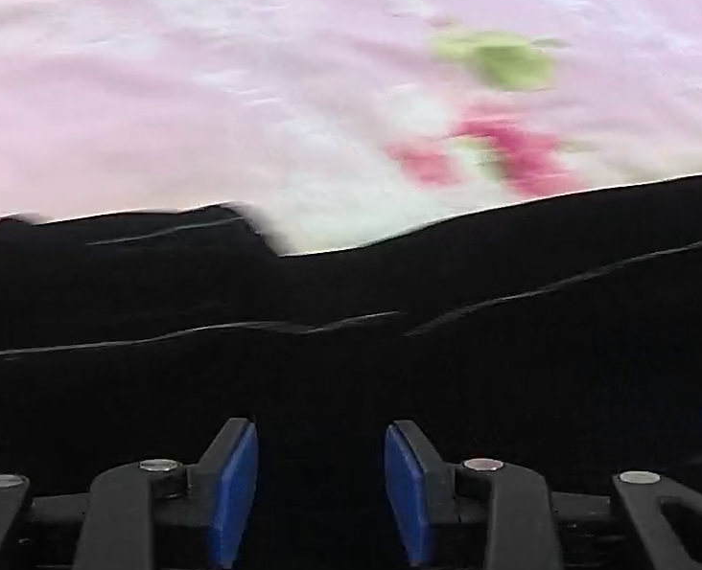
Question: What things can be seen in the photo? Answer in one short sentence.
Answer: A black cloth, a pink fabric with a blurry floral pattern, and a gripper's two jaws are in view.

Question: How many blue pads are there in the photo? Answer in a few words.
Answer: Two blue pads.

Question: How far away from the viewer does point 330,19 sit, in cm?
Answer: around 46.9cm

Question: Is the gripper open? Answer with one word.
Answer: Yes

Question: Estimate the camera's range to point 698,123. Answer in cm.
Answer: around 45.2cm

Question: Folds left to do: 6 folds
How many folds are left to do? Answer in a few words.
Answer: 6 folds

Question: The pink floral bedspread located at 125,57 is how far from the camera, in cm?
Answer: around 43.3cm

